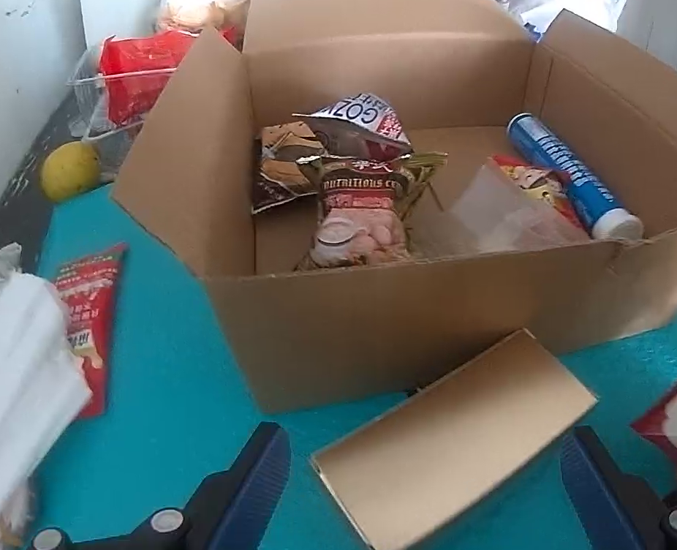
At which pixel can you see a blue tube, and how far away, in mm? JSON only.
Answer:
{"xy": [569, 174], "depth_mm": 261}

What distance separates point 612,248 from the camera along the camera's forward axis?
13.8cm

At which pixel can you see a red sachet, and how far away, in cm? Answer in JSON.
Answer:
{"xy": [85, 319], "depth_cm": 23.8}

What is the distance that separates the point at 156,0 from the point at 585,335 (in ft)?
1.850

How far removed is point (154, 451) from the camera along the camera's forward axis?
18.5 centimetres

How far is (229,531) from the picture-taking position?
74mm

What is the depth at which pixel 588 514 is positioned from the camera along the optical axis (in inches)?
3.11

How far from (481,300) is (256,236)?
16.2cm

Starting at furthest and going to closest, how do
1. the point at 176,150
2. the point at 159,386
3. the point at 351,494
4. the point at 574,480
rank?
the point at 159,386
the point at 176,150
the point at 351,494
the point at 574,480

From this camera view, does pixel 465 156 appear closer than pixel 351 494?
No

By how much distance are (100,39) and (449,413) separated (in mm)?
603

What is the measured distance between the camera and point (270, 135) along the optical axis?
321 millimetres

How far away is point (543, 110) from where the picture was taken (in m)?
0.320

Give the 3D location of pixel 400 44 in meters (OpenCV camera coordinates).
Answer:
(0.039, -0.173, 0.304)

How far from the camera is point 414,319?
153mm

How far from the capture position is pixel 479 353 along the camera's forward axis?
180 mm

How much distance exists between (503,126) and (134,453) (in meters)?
0.368

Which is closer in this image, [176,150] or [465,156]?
[176,150]

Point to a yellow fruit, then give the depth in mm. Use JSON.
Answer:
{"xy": [68, 170], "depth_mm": 334}

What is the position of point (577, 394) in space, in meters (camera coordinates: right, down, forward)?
(0.086, 0.044, 0.143)
